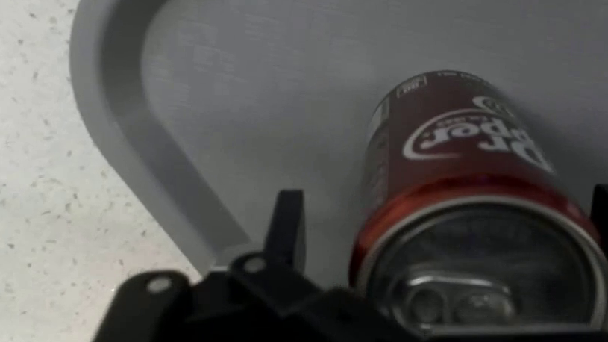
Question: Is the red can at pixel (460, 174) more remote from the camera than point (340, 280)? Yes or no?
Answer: No

